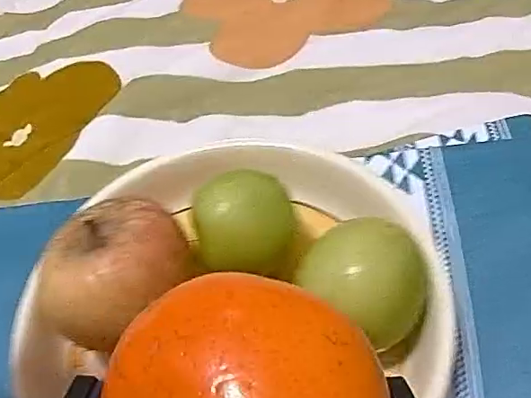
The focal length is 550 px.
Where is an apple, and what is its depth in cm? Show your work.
Location: (122, 251)
Endpoints: (48, 324), (167, 212)
Apparent size = √((167 - 48)² + (324 - 212)²) = 163 px
True size ≈ 7.1 cm
Depth = focal length × true size / apparent size = 550 × 7.1 / 163 = 24.0 cm
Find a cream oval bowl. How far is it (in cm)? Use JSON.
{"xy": [326, 182], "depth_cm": 27.3}
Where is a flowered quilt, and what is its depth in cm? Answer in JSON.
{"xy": [357, 4], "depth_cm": 67.7}
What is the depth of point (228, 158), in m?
0.29
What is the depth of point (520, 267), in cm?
24.2
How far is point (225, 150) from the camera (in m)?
0.29
